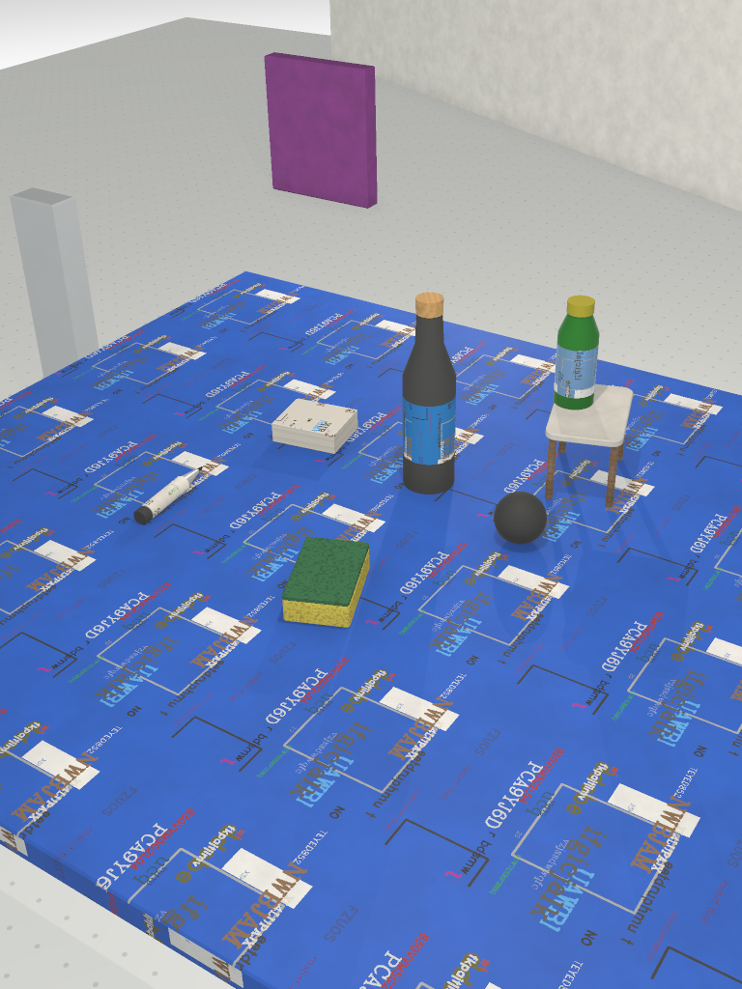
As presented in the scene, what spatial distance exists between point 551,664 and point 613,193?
11.535 ft

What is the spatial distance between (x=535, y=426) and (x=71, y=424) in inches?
23.27

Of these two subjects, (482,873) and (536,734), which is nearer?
(482,873)

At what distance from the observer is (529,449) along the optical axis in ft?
4.827

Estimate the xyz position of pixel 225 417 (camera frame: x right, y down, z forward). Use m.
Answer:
(-0.187, -0.099, 1.555)

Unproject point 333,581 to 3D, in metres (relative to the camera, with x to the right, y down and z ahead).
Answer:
(-0.037, 0.087, 1.199)

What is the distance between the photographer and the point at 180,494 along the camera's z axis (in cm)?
139.0

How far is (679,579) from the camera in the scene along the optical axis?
4.087ft

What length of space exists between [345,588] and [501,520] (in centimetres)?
19.7

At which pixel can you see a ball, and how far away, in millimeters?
(520,518), 1268 millimeters

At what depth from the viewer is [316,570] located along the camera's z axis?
121.6cm

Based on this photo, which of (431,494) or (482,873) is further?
(431,494)

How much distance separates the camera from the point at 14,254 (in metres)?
3.972

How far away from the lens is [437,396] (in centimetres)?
132.3

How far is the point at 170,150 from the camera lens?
490.6 centimetres

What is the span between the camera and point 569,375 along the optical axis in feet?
4.413

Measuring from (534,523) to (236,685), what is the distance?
363mm

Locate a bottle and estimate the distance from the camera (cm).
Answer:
(577,355), 133.0 cm

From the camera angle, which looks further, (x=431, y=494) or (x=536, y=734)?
(x=431, y=494)
